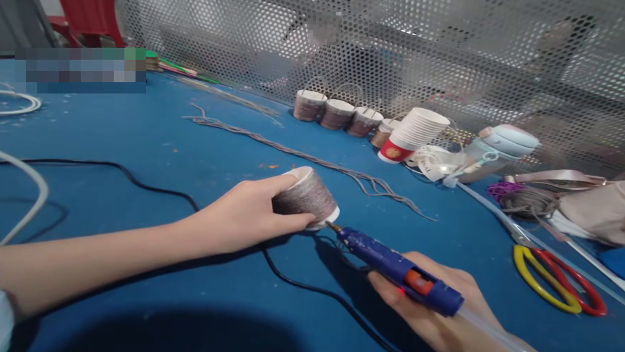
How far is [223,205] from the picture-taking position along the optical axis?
179 millimetres

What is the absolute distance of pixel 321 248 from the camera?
26.0cm

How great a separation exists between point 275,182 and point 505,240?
40.8 centimetres

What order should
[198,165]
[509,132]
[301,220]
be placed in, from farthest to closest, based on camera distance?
1. [509,132]
2. [198,165]
3. [301,220]

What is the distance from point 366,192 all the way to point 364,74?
71.0 centimetres

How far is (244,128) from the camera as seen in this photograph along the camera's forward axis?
0.40 meters

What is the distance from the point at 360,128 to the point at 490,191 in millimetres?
339

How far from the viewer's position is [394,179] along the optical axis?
42.5cm

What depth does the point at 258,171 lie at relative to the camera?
1.073ft

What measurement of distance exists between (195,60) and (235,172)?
0.49 metres

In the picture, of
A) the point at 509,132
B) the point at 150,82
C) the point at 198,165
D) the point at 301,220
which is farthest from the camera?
the point at 150,82

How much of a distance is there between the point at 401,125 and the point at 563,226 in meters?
0.42

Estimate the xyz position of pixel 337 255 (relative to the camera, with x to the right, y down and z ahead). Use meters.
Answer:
(0.027, 0.117, 0.261)

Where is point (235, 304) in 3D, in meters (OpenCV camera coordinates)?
(-0.066, 0.142, 0.197)

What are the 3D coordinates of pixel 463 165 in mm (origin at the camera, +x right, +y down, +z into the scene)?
(301, -31, 446)

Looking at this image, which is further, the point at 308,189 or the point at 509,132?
the point at 509,132

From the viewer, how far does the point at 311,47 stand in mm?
673

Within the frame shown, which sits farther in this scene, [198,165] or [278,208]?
[198,165]

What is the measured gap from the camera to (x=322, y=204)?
0.23 metres

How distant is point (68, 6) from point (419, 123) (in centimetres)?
233.2

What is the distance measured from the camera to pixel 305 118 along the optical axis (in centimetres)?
50.4

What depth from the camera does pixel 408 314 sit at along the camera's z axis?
178mm
